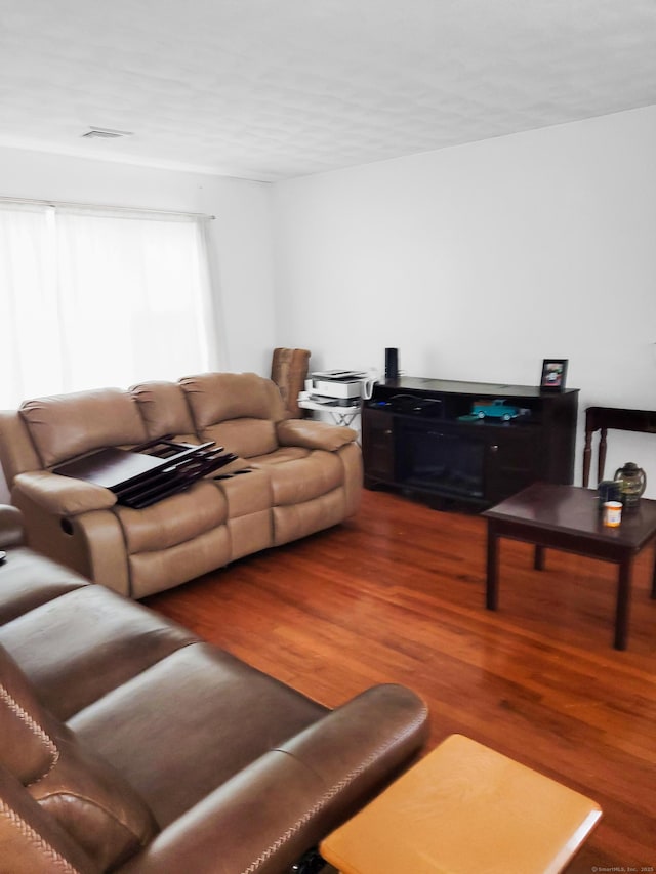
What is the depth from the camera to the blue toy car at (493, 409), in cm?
403.9
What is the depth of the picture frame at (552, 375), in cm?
393.9
